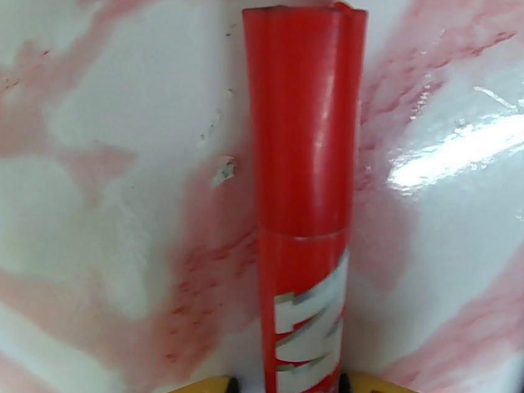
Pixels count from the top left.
Is the slim marker at x=304, y=311 higher or lower than the gripper's aim point in the wrist camera, and by what distance?
up 3.5 cm
How far apart sideways are the gripper tips and the slim marker at x=304, y=311, and in what direction?
right 0.8 cm
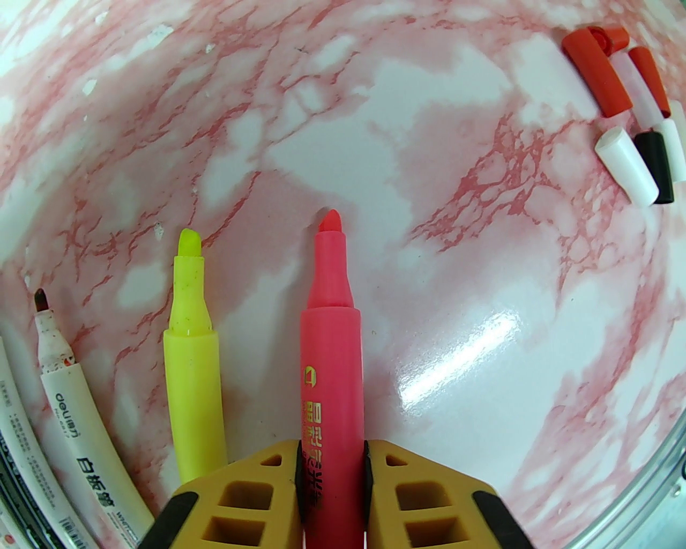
Is the white marker at x=64, y=386 higher or lower than the gripper's aim point in the wrist camera, and by what distance?
up 1.8 cm
How far apart sideways are the gripper tips and the pink pen at x=329, y=332, and in what direction?
right 0.5 cm
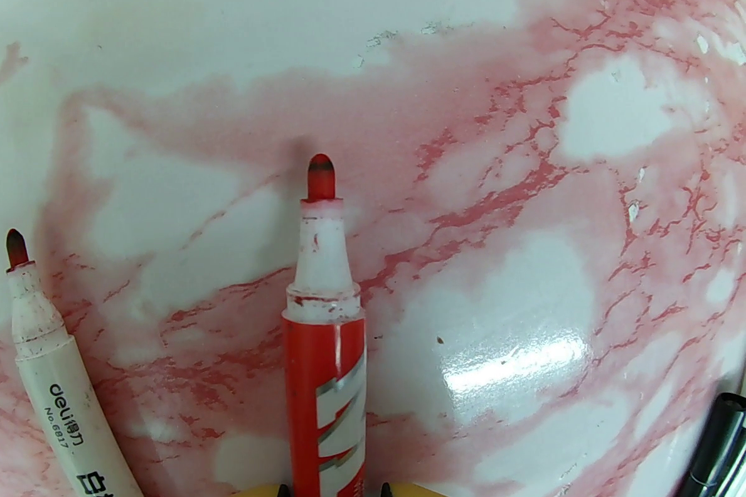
Is the red pen at x=327, y=374 higher or lower than the gripper's aim point in the wrist camera, and by what distance?
up 3.8 cm
How far apart sideways are the gripper tips and the red pen at x=327, y=374, and in what direction?
right 0.4 cm
